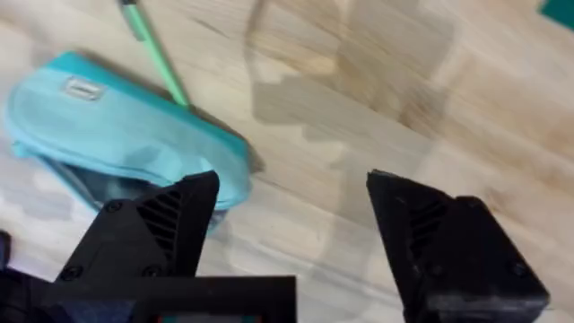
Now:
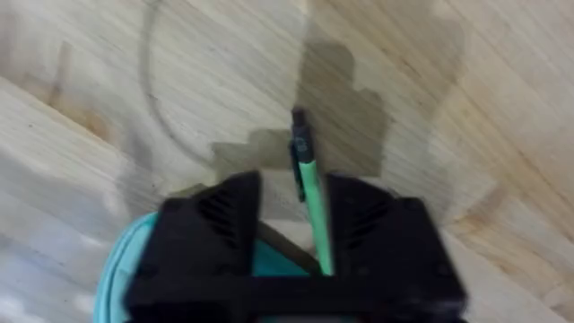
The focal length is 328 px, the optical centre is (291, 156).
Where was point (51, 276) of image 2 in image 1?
[13, 161]
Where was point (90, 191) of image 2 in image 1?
[15, 75]
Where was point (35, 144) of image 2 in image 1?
out of view
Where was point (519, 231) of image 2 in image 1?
[284, 30]
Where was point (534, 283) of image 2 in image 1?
[319, 74]
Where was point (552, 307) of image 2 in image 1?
[343, 94]
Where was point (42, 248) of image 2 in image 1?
[0, 135]
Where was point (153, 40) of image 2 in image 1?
out of view
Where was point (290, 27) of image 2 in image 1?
out of view
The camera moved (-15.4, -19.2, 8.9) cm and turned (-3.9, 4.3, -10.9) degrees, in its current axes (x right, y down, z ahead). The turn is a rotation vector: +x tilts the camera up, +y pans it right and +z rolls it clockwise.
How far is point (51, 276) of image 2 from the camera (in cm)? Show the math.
Match in image 1: (13, 161)
Lens distortion: small
Without the rotation = (13, 161) rotated by (3.9, -4.3, 10.9) degrees = (-28, 79)
Parallax in y = 79 − 276 = -197 px
Pixels from centre = 79 − 156 = -77 px
Depth = (focal length × move down − pixels from centre × move ahead) / parallax = (328 × (-19.2) − (-77) × 8.9) / (-197) = (-6297.6 − (-685.3)) / (-197) = -5612.3 / (-197) = 28.5 cm
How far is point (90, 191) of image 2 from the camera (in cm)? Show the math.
Match in image 1: (15, 75)
Lens distortion: small
Without the rotation = (15, 75) rotated by (3.9, -4.3, 10.9) degrees = (-13, -14)
Parallax in y = -14 − 191 = -205 px
Pixels from centre = -14 − 156 = -170 px
Depth = (focal length × move down − pixels from centre × move ahead) / parallax = (328 × (-19.2) − (-170) × 8.9) / (-205) = (-6297.6 − (-1513)) / (-205) = -4784.6 / (-205) = 23.3 cm
